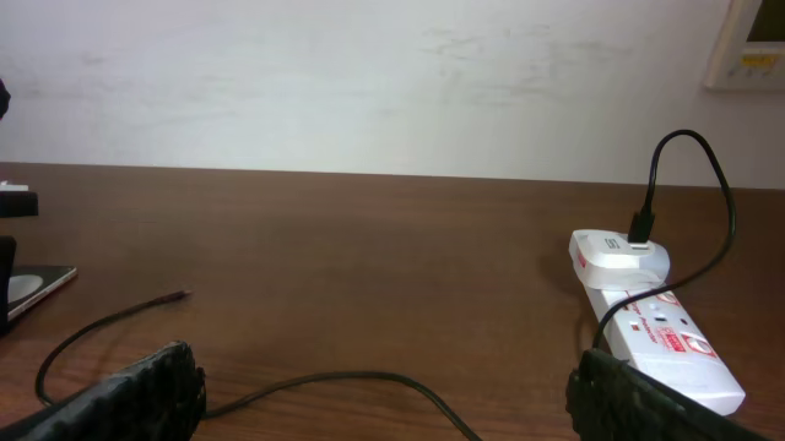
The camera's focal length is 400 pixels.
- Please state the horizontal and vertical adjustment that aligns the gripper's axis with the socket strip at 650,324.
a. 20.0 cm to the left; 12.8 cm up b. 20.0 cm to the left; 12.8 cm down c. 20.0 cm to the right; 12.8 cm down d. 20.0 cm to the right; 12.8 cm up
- c
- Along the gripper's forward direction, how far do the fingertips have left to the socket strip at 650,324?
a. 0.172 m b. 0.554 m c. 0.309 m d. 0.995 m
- a
